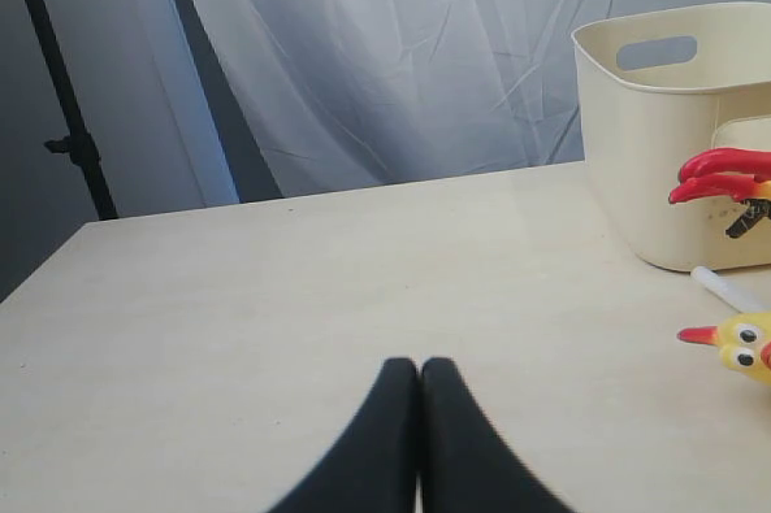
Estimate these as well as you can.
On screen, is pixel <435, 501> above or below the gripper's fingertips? In the picture, pixel <435, 501> is below the gripper's fingertips.
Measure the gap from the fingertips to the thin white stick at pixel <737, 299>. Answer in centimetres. About 38.3 centimetres straight-line.
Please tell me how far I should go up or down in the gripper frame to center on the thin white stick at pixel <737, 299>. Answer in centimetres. It's 12.3 centimetres down.
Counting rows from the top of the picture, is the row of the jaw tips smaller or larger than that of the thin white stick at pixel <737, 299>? The row number is larger for the jaw tips.
